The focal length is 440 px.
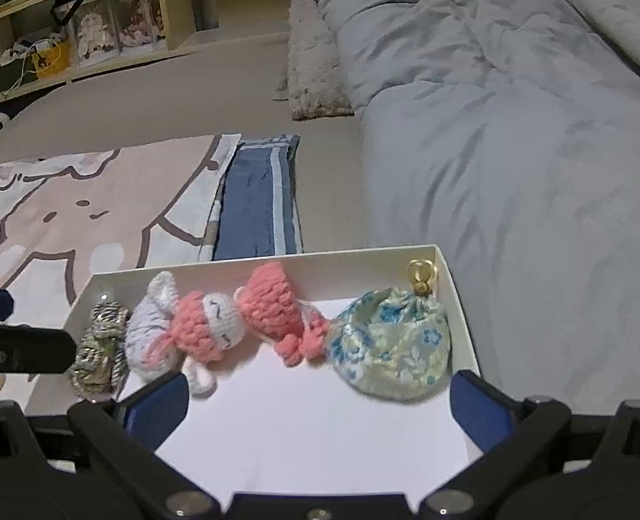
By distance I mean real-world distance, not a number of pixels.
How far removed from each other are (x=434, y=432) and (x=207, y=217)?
1.094 feet

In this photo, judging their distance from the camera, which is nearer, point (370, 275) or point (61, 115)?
point (370, 275)

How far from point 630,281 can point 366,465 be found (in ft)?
0.646

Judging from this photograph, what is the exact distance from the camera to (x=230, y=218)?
1.620ft

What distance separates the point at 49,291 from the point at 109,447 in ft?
1.484

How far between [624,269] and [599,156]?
0.117 metres

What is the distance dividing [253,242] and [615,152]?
1.173 ft

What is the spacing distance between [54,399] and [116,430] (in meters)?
0.296

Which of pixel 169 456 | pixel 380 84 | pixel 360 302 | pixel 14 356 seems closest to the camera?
pixel 14 356

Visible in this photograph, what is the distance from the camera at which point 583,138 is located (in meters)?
0.301

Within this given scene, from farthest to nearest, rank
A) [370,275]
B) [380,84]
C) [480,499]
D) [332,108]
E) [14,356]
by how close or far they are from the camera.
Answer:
[332,108] → [380,84] → [370,275] → [14,356] → [480,499]

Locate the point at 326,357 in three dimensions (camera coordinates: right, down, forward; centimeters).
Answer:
(0.5, 7.5, 33.8)

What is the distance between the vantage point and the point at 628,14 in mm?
400

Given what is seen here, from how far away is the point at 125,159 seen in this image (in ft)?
2.063

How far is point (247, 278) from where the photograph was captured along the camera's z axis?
37.2 centimetres

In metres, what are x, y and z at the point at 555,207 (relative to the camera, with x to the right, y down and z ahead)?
(0.159, -0.036, 0.269)

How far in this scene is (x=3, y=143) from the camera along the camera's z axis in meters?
0.815

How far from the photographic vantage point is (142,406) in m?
0.103

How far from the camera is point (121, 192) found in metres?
0.566

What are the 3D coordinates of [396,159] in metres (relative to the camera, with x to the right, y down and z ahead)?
(0.080, -0.106, 0.454)

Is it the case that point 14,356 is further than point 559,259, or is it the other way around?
point 559,259

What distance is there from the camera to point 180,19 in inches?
42.78
